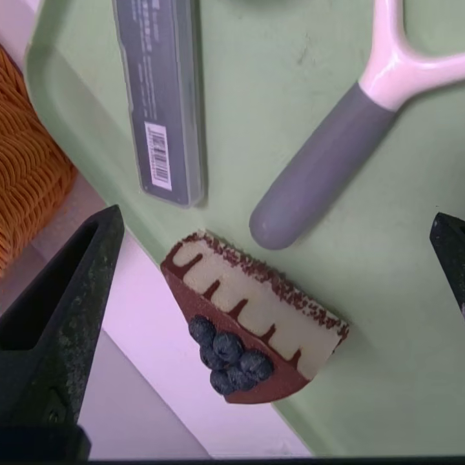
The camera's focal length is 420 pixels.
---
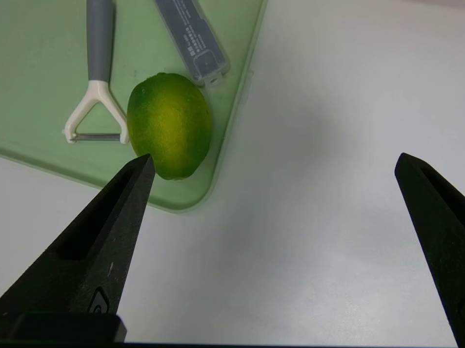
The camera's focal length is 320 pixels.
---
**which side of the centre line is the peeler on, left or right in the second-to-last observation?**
right

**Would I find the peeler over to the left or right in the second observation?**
left

